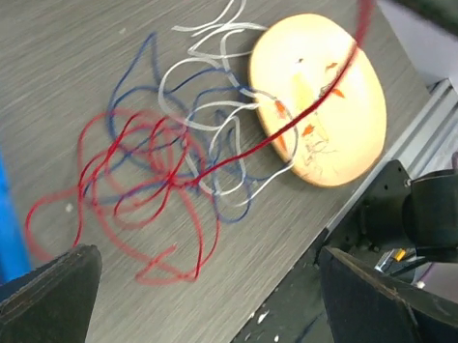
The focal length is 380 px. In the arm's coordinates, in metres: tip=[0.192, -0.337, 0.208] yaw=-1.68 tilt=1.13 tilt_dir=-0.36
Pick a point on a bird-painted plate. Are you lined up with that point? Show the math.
Bird-painted plate: pixel (299, 55)
Where the gripper would land, going straight down: (104, 268)
Offset right in the picture ≈ 0.203 m
Offset up in the picture ≈ 0.245 m
Picture right, in the arm's axes = (cos(yaw), sin(yaw)) = (cos(-1.68), sin(-1.68)) = (-0.109, -0.994)
Picture up, in the arm's axes = (-sin(yaw), cos(yaw)) = (0.994, -0.109)
Move = offset right * picture right + offset up * picture up = 0.203 * (-0.109, -0.994) + 0.245 * (0.994, -0.109) = (0.221, -0.228) m
Target = tip + move = (0.192, -0.337) + (0.221, -0.228) = (0.413, -0.565) m
Distance to move = sqrt(0.221^2 + (-0.228)^2) = 0.318 m
Lined up (within 0.02 m)? 0.318 >= 0.02, so no
